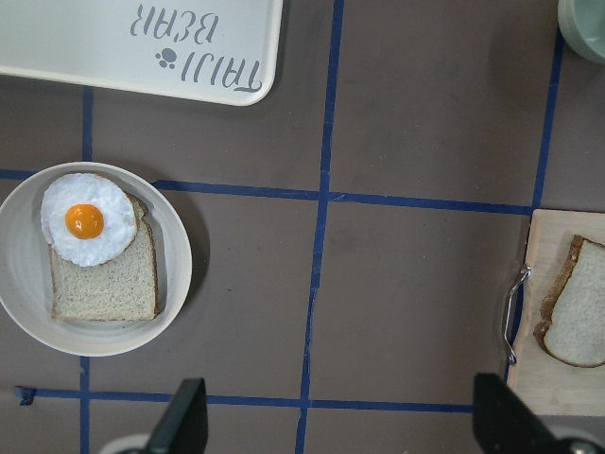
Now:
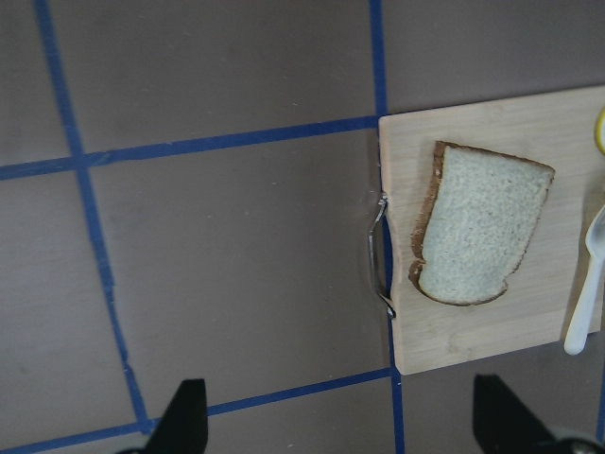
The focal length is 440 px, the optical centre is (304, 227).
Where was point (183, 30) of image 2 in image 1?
[417, 125]
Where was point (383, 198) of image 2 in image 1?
[527, 268]
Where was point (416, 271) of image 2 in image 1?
[543, 329]
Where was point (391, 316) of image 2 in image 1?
[512, 362]
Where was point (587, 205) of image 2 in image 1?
out of view
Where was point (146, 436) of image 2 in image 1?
[300, 413]
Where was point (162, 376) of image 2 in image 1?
[328, 367]
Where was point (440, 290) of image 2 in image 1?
[557, 349]
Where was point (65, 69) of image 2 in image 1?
[334, 134]
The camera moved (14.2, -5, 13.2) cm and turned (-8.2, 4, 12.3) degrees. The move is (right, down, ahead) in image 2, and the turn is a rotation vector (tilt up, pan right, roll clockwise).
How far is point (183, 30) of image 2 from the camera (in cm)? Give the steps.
In image 1: (417, 125)
Lens distortion: small
Corrected for the turn = (417, 125) rotated by (8.2, -4, -12.3) degrees = (358, 39)
Shift in x = 358 - 183 = 175 px
Pixels from centre = 358 - 304 = 54 px
Depth = (focal length * move right - pixels from centre * move ahead) / shift = (440 * 14.2 - 54 * 13.2) / 175 = (6248 - 712.8) / 175 = 5535.2 / 175 = 31.6 cm
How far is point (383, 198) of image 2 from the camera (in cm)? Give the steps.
In image 1: (527, 268)
Lens distortion: small
Corrected for the turn = (527, 268) rotated by (8.2, -4, -12.3) degrees = (488, 161)
Shift in x = 488 - 383 = 105 px
Pixels from centre = 488 - 304 = 184 px
Depth = (focal length * move right - pixels from centre * move ahead) / shift = (440 * 14.2 - 184 * 13.2) / 105 = (6248 - 2428.8) / 105 = 3819.2 / 105 = 36.4 cm
